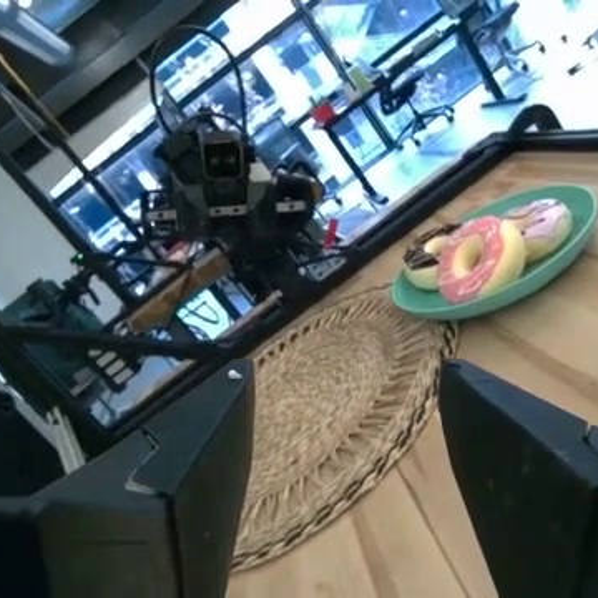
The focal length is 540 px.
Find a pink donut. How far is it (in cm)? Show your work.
Pixel: (484, 254)
Edge pixels: (440, 274), (520, 239)
Size in the image = sqrt((520 - 440)^2 + (274 - 239)^2) = 87 px
Real size ≈ 7.6 cm
Depth = focal length * real size / size in the image = 540 * 7.6 / 87 = 47.2 cm
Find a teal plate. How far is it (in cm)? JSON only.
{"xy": [454, 313], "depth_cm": 45.7}
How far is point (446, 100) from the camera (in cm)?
415.5
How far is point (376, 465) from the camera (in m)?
0.391
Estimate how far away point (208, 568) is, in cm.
7.3
